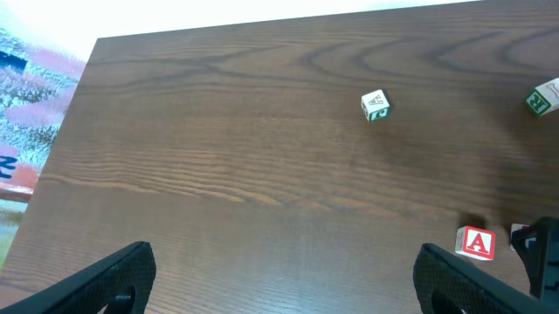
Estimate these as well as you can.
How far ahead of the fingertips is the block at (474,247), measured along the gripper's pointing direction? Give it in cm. 17
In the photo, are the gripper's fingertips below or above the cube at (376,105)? below
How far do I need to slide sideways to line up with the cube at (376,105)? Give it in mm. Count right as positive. 132
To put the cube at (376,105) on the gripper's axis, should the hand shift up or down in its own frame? down
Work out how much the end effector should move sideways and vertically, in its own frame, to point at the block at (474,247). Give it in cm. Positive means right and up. (21, -15)
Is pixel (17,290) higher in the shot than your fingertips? no
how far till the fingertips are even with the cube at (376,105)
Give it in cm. 32
